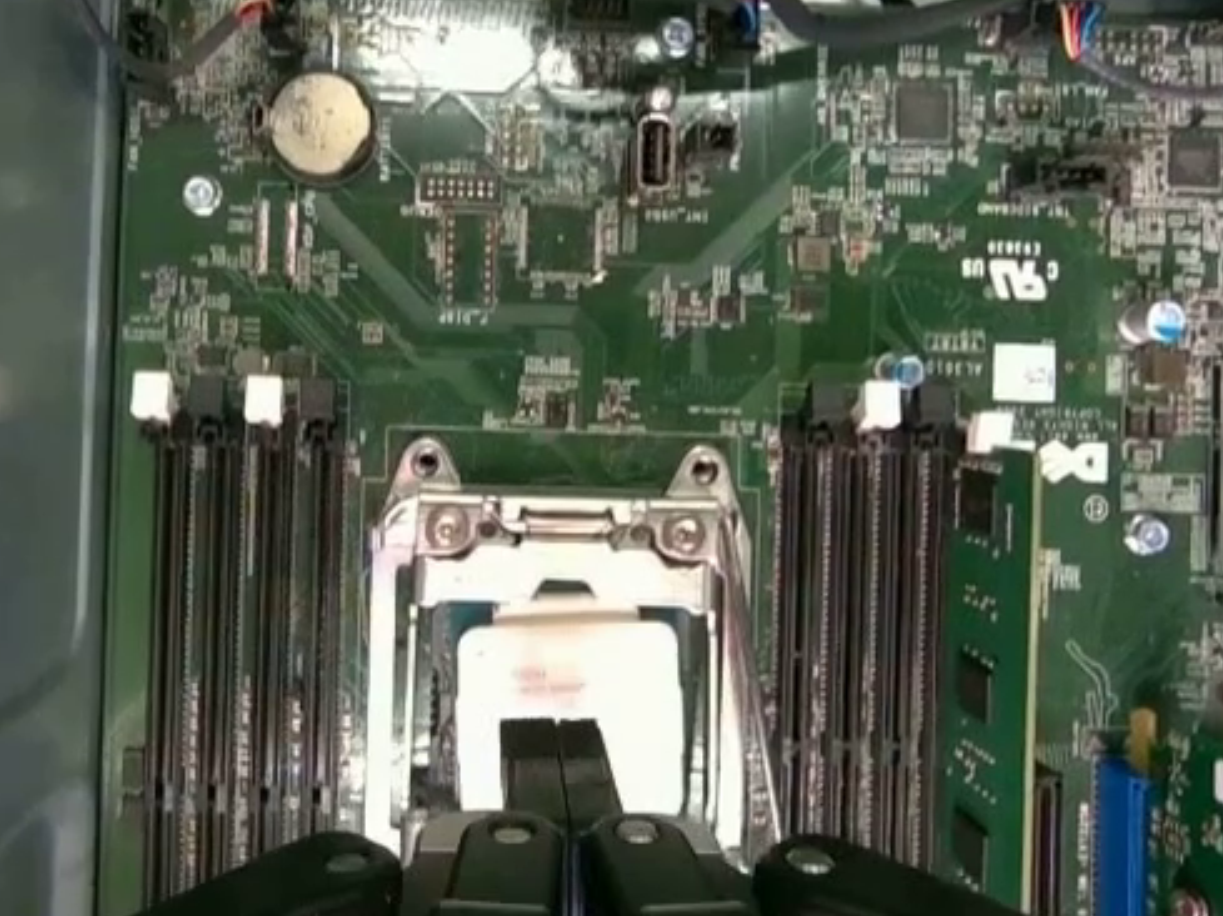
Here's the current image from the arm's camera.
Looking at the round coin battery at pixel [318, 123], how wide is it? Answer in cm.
2.3 centimetres wide.
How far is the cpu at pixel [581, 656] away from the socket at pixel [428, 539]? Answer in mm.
~37 millimetres
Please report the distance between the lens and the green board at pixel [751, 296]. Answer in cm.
Roughly 20.2 centimetres.
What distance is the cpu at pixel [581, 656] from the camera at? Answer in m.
0.190 metres from the camera.
